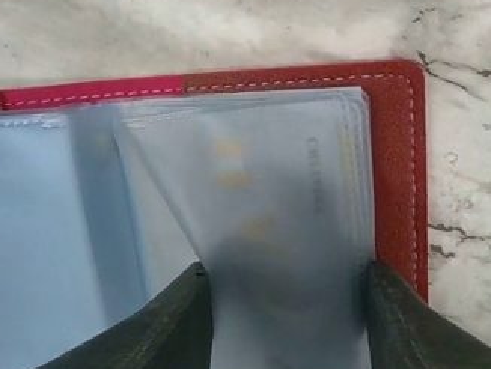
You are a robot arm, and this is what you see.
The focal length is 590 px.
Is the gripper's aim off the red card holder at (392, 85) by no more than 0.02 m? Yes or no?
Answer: no
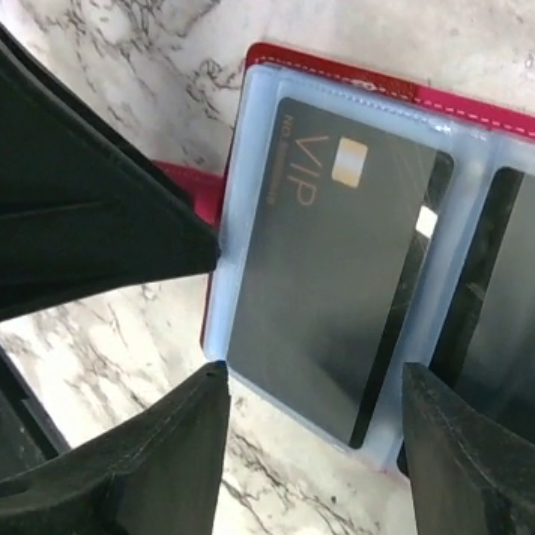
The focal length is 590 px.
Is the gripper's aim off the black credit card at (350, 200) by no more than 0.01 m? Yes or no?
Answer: no
